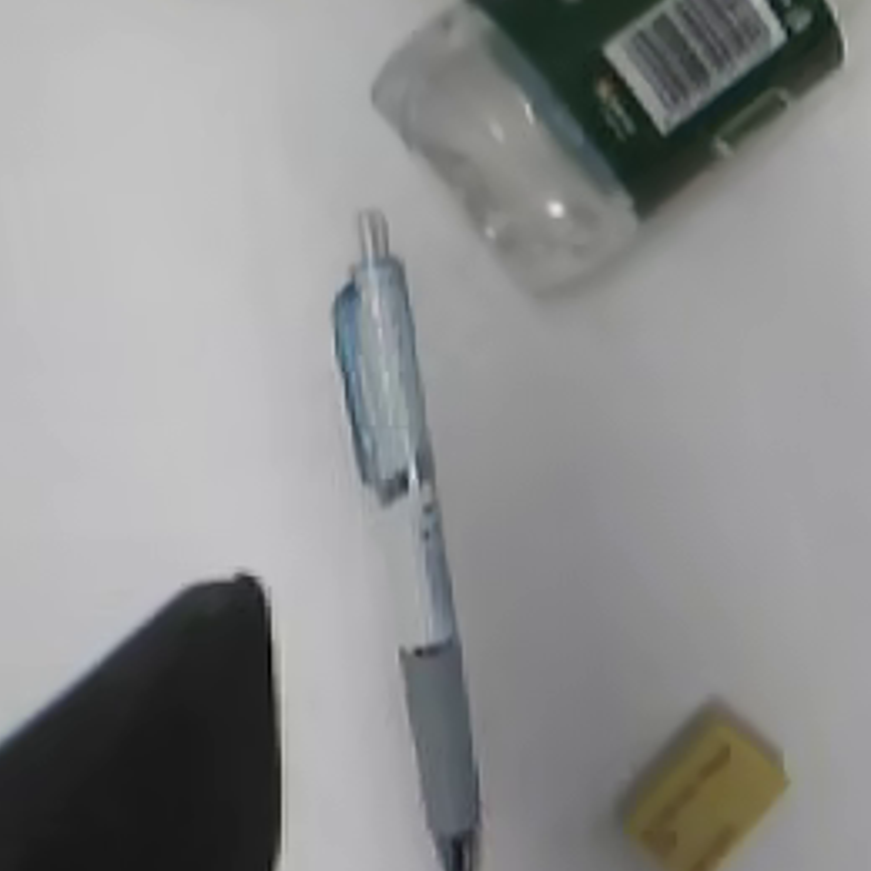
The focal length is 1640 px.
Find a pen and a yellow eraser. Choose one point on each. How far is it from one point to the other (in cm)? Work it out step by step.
Pen: pixel (380, 360), depth ≈ 34.8 cm
Yellow eraser: pixel (715, 785), depth ≈ 35.1 cm
Offset across the image ≈ 11.5 cm
Depth offset = 35.1 − 34.8 = 0.3 cm
Total distance = √(offset across the image² + depth offset²) = √(11.5² + 0.3²) = 11.5 cm
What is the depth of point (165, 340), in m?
0.35
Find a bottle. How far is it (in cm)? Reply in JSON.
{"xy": [611, 68], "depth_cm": 30.6}
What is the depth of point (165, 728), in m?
0.10
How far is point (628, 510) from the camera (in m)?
0.36
